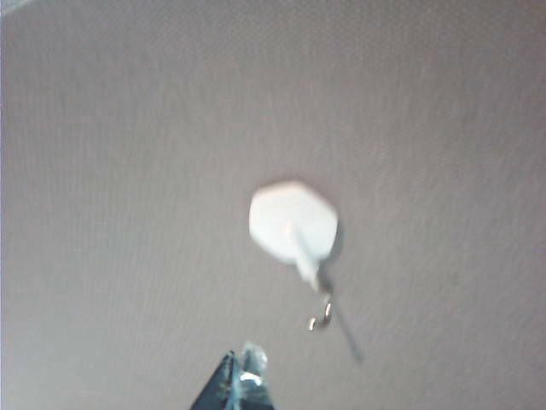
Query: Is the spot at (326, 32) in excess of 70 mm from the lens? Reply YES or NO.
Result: YES
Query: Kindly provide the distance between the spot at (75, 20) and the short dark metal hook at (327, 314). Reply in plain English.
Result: ~129 mm
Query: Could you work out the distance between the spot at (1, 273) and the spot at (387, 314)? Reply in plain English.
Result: About 200 mm.
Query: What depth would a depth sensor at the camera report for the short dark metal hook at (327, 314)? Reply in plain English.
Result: About 149 mm.
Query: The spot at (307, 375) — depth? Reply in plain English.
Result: I'd estimate 175 mm.
